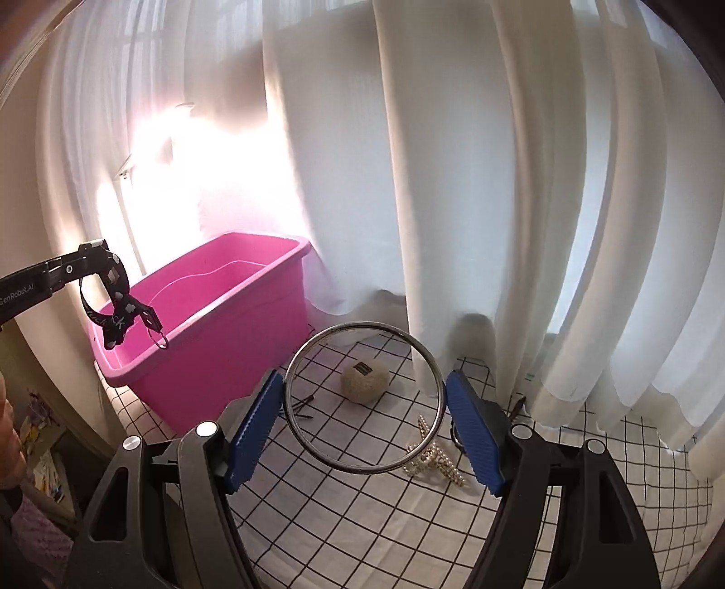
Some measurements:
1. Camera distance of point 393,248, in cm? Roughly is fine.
43 centimetres.
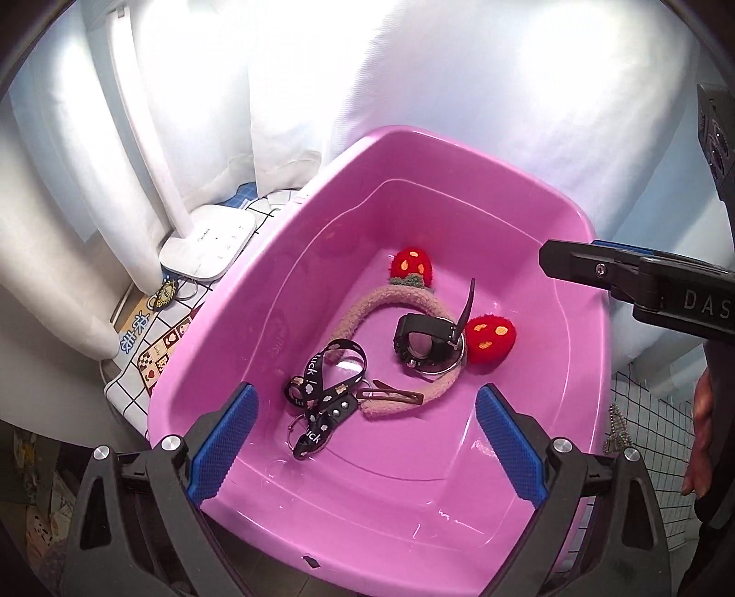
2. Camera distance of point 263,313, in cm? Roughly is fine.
18 centimetres.
